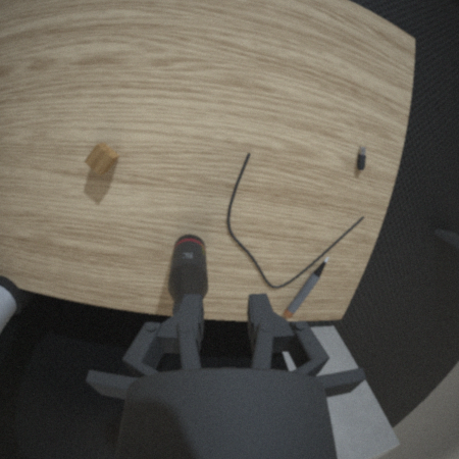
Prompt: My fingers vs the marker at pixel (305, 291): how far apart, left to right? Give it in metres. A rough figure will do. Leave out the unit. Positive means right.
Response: 0.14

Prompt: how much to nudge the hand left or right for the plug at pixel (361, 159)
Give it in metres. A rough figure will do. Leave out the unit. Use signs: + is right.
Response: 0.21

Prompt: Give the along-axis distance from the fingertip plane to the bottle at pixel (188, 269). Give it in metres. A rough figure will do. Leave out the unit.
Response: 0.12

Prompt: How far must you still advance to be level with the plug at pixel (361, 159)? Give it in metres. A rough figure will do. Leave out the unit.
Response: 0.25

